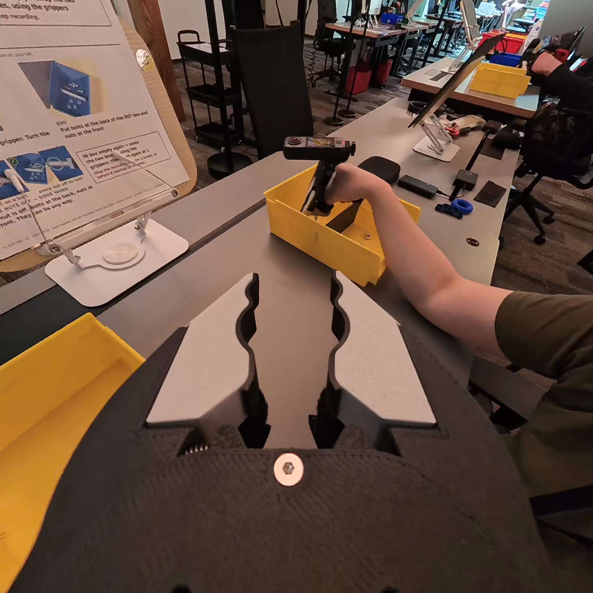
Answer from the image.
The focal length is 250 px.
[request] How far does pixel [556, 190] lie from the point of view of this shot?
[reply] Maybe 2514 millimeters.
[request] From where this photo was taken, how far away is pixel [16, 238]?
[reply] I'd say 304 millimeters.
[request] Figure out the depth difference between pixel [90, 252] and the closer pixel [197, 395]
[reply] Roughly 434 millimeters.
[request] Estimate depth: pixel [339, 116].
[reply] Pixel [339, 116] sits about 3302 millimeters away.
[request] Let me know the depth of pixel [129, 211].
[reply] About 383 millimeters from the camera.
[request] Find the depth of pixel [272, 452].
[reply] Close to 53 millimeters.
